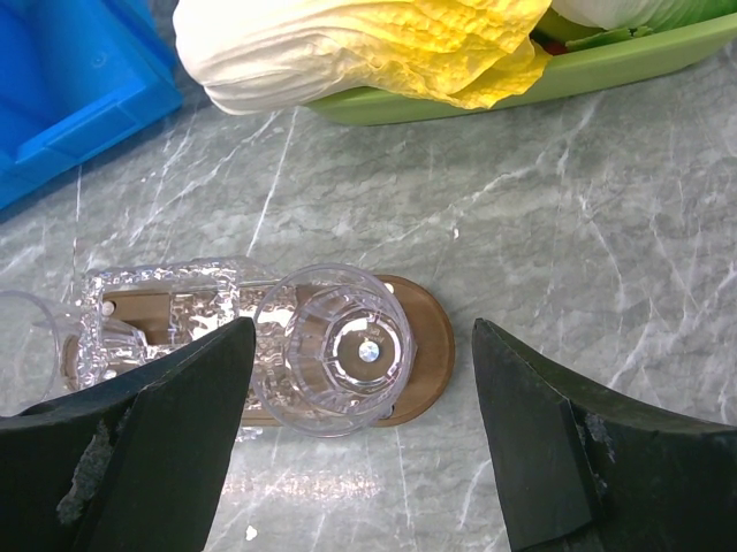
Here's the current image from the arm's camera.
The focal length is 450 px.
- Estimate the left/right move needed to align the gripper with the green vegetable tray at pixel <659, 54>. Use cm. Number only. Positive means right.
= 17.1
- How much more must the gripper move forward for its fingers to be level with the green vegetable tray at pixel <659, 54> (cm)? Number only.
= 18.9
